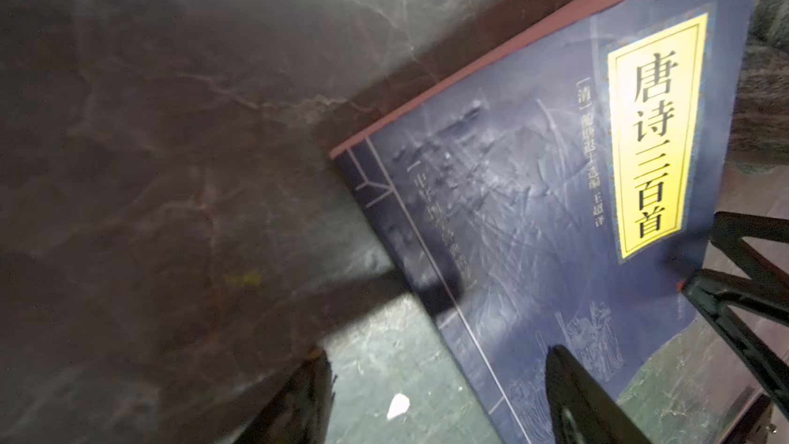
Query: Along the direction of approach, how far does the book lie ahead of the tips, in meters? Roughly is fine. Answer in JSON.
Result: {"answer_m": 0.04}
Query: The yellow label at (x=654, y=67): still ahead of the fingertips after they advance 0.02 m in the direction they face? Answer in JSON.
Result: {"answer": true}
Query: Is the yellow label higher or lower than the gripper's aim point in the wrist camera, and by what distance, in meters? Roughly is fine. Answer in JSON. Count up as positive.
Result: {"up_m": 0.07}
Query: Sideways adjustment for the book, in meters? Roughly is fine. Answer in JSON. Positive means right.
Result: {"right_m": 0.03}
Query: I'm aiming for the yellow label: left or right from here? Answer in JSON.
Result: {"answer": "right"}
